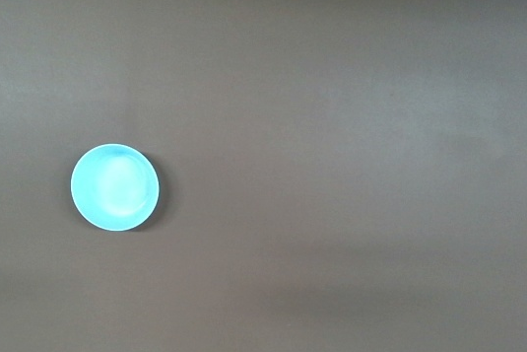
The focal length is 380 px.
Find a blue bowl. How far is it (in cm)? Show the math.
Position in the image: (116, 186)
Endpoints: (71, 187), (159, 187)
Size in the image = 159 - 71 = 88 px
Real size ≈ 12.1 cm
Distance = focal length × real size / size in the image = 380 × 12.1 / 88 = 52.2 cm
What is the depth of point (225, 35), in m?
0.530
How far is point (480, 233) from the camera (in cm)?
59.7
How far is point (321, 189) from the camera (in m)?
0.576
